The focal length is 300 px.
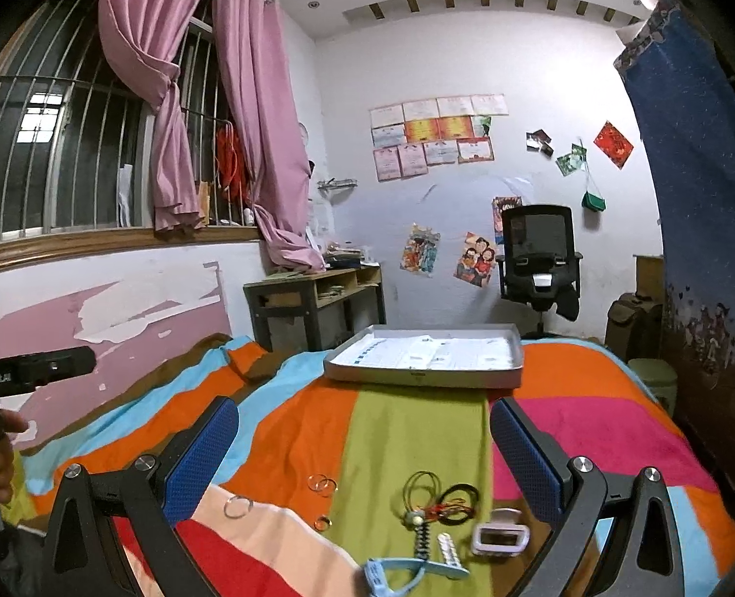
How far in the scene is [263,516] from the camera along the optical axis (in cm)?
28.9

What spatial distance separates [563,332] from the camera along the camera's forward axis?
203.8 cm

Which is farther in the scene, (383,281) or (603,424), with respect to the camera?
(383,281)

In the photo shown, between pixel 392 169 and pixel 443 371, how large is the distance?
7.152 feet

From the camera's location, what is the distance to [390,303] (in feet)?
8.13

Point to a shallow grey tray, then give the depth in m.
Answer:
(423, 377), 0.459 m

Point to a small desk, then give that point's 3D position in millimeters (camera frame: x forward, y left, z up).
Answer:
[311, 297], at (1329, 252, 7)

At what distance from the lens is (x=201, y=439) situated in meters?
0.08

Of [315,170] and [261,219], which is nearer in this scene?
[261,219]

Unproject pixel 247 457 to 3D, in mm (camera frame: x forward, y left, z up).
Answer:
(432, 206, -273)

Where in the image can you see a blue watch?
(384, 579)

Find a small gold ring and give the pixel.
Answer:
(323, 523)

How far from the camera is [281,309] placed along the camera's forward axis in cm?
139.2

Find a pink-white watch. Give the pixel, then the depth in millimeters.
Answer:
[499, 538], 220 millimeters

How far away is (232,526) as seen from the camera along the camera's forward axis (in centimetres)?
26.6

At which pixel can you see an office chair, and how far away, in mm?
[539,263], 1553 mm

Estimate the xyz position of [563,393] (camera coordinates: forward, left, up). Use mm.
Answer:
(387, -315, -148)

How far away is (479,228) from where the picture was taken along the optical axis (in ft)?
7.07

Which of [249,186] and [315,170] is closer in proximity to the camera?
[249,186]

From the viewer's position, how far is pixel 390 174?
2295 millimetres

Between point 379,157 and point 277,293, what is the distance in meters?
1.56

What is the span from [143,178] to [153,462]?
123.2cm

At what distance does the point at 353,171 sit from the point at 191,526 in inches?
100.12
